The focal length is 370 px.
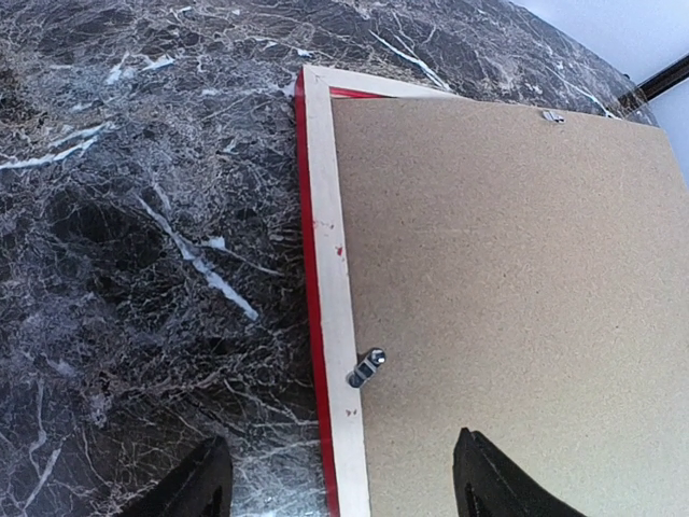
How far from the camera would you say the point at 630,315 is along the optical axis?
0.574 feet

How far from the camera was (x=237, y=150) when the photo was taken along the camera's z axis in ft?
0.628

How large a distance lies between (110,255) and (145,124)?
2.99 inches

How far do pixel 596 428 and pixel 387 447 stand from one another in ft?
0.400

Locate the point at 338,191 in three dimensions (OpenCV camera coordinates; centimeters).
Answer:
(0.2, -3.4, 18.4)

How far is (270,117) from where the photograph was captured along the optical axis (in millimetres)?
203

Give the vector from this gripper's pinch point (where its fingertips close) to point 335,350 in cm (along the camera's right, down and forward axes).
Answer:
(-0.2, -1.3, 7.0)

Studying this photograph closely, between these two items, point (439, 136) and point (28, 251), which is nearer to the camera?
point (28, 251)

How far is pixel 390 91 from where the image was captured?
0.217 metres

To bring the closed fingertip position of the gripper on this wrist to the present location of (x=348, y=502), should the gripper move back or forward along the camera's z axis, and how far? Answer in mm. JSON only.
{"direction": "forward", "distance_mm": 54}

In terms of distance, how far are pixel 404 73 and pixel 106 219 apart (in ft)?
0.732

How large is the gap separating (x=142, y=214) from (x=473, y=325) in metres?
0.175

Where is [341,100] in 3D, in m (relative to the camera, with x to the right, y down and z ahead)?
(0.004, -0.094, 0.204)

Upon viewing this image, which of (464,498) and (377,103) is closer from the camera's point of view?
(464,498)

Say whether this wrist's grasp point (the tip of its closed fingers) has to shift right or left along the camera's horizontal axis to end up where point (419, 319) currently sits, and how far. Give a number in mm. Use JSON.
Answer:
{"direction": "right", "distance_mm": 38}

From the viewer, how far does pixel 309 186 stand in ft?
0.593

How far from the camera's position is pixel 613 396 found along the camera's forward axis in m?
0.160

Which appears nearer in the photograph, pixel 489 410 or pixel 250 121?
pixel 489 410

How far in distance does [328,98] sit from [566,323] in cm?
18.5

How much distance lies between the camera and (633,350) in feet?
0.553

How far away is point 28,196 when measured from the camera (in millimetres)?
146

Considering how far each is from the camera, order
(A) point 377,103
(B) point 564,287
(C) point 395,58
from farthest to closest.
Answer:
(C) point 395,58 > (A) point 377,103 > (B) point 564,287

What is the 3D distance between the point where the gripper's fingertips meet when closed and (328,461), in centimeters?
7.5

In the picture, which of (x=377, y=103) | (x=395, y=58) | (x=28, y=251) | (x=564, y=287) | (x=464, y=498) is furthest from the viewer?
(x=395, y=58)

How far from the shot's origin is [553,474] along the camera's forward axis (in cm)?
15.1

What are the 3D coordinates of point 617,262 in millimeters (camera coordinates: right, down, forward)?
(177, 1, 185)

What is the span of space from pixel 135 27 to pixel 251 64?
0.291ft
